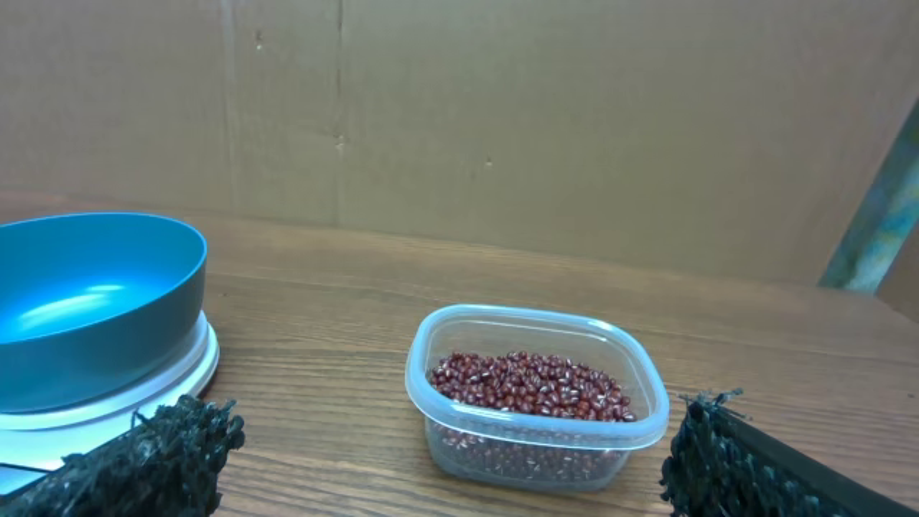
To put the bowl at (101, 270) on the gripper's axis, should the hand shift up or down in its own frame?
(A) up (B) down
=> (B) down
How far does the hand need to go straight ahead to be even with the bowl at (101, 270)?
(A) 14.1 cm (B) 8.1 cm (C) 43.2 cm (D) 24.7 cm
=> (D) 24.7 cm
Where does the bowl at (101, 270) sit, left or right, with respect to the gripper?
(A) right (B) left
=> (B) left
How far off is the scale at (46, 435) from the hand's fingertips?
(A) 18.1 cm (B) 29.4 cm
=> (B) 29.4 cm
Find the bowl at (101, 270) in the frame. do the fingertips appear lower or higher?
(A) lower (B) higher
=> (A) lower
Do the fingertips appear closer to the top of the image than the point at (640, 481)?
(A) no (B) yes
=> (B) yes
